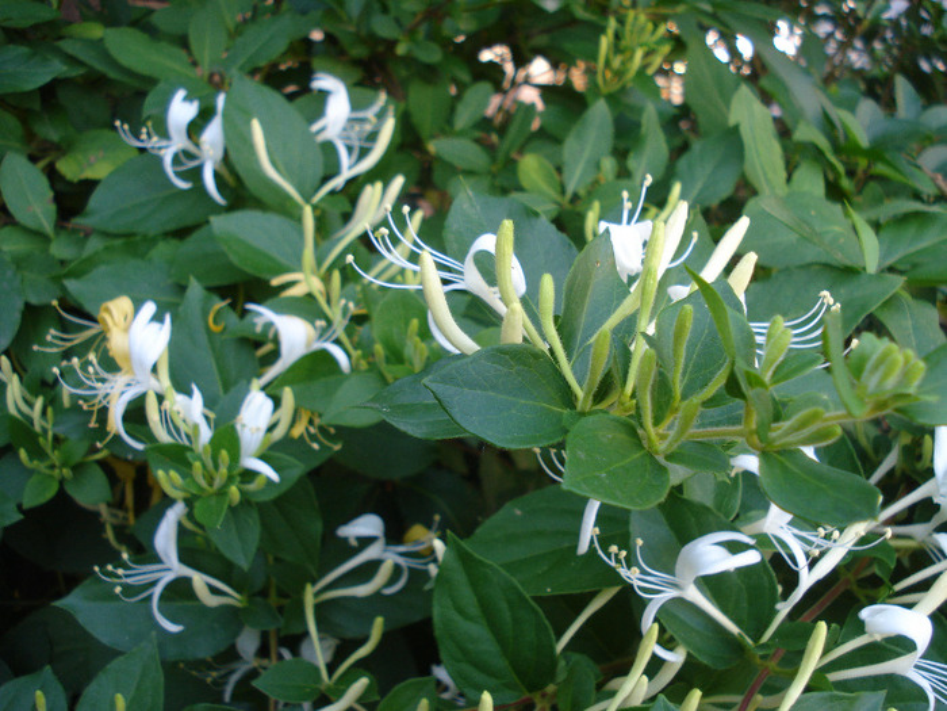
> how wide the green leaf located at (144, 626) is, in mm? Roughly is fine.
approx. 24 mm
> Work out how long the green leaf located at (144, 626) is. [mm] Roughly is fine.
approx. 59 mm
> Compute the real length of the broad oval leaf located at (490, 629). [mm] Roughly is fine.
approx. 46 mm
